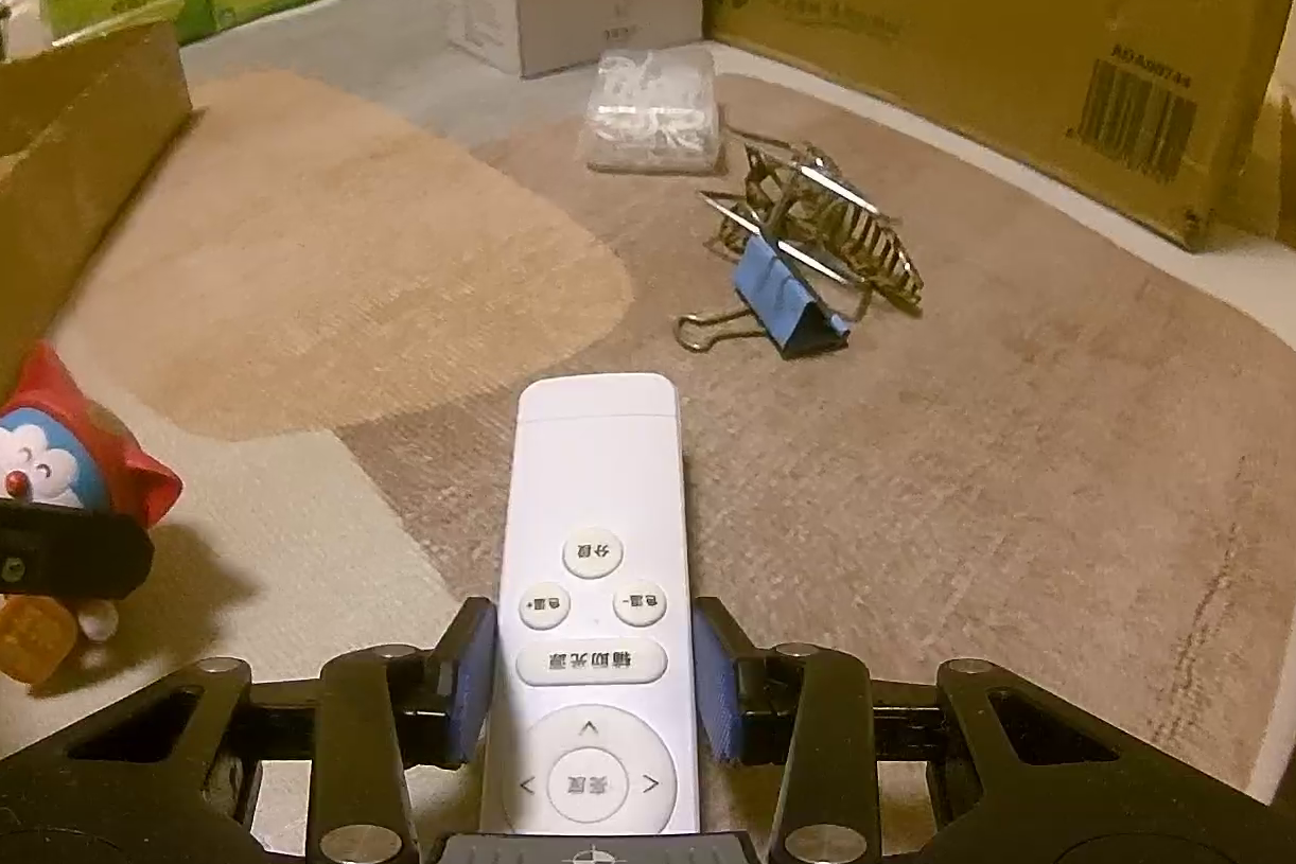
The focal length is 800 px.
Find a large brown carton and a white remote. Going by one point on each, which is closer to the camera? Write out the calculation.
Large brown carton: at (13, 173), depth ≈ 23.1 cm
White remote: at (591, 719), depth ≈ 12.2 cm
Depths: 12.2 < 23.1
Closer to the camera: white remote
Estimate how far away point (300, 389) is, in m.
0.232
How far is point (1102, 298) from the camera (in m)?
0.261
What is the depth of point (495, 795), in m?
0.115
